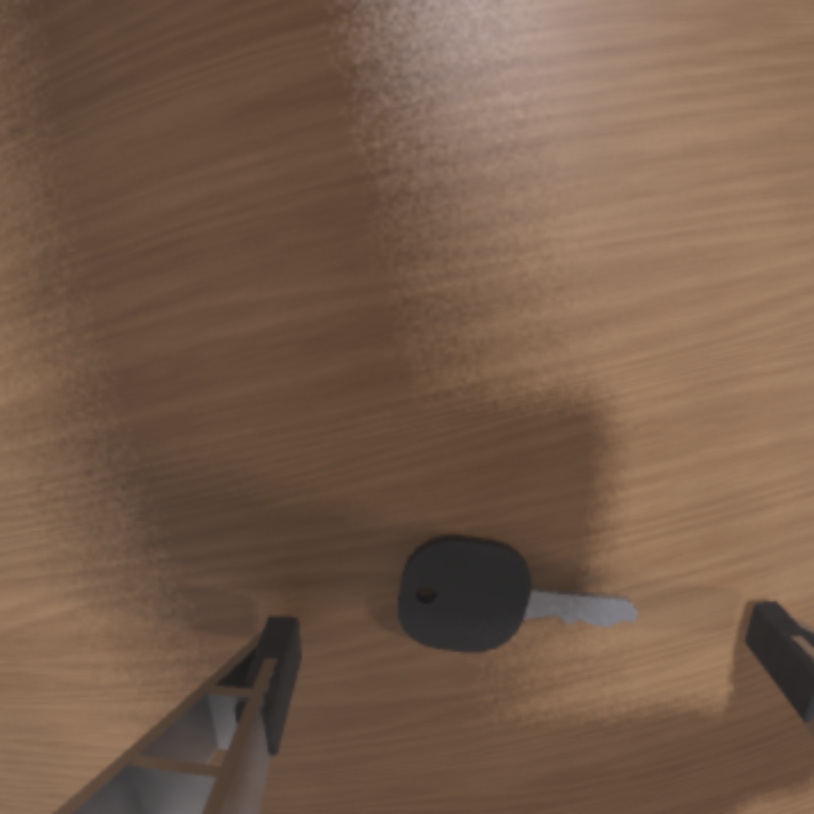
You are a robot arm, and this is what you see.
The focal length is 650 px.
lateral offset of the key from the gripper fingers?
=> 0.011 metres left to line up with the key.
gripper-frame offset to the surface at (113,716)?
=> That's 0.101 metres left, 0.032 metres down and 0.005 metres forward.
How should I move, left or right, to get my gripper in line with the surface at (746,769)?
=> From what I can see, right.
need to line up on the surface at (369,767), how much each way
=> 0.036 metres left and 0.042 metres down, then it's aligned.
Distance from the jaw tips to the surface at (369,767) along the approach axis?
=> Approximately 0.005 metres.
